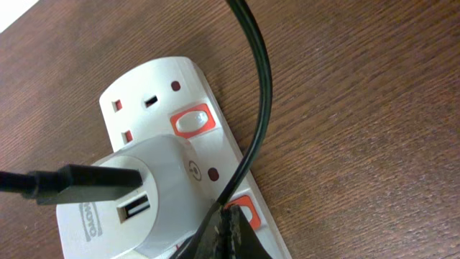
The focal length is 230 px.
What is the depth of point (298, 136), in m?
0.132
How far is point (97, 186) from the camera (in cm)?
7.4
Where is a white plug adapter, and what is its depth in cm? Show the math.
Pixel: (142, 222)
Opposite edges: (58, 219), (197, 186)
Size in pixels = √((197 - 58)² + (219 - 186)²) = 143 px
True size ≈ 6.0 cm
Distance from the camera = focal length × true size / size in pixels = 230 × 6.0 / 143 = 9.7 cm
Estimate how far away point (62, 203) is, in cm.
7.3
